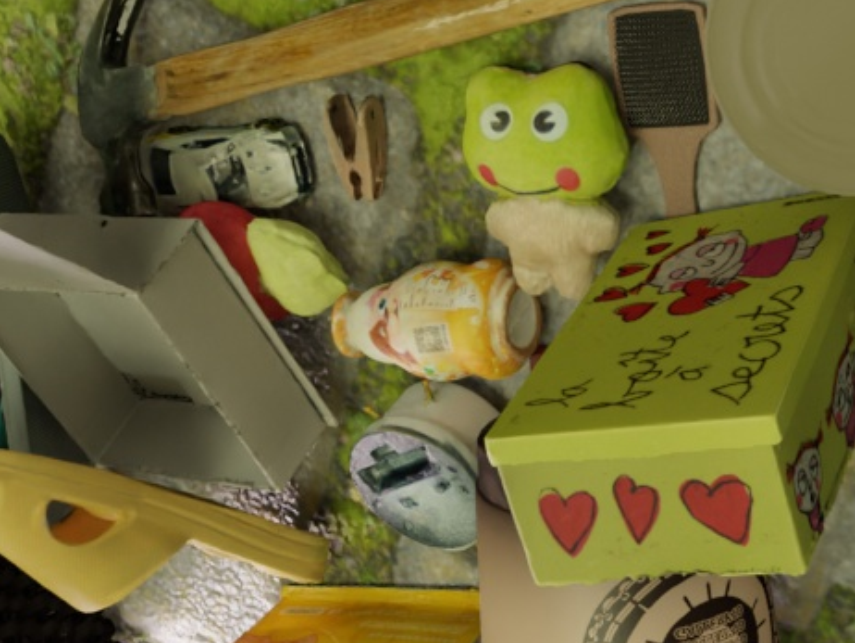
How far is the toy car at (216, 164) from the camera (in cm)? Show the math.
Edge pixels: (141, 175), (313, 161)
Real size ≈ 9.5 cm
Size in the image = √((313 − 141)² + (175 − 161)²) = 173 px
Focal length ≈ 1700 px
Distance = focal length × real size ÷ size in the image = 1700 × 9.5 ÷ 173 = 93.4 cm
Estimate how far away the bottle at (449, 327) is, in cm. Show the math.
Edge pixels: (329, 319), (542, 319)
Real size ≈ 11.2 cm
Size in the image = 542 − 329 = 213 px
Distance = focal length × real size ÷ size in the image = 1700 × 11.2 ÷ 213 = 89.4 cm
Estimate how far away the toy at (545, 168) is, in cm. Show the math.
Edge pixels: (575, 62), (575, 304)
Real size ≈ 11.9 cm
Size in the image = 304 − 62 = 242 px
Distance = focal length × real size ÷ size in the image = 1700 × 11.9 ÷ 242 = 83.6 cm
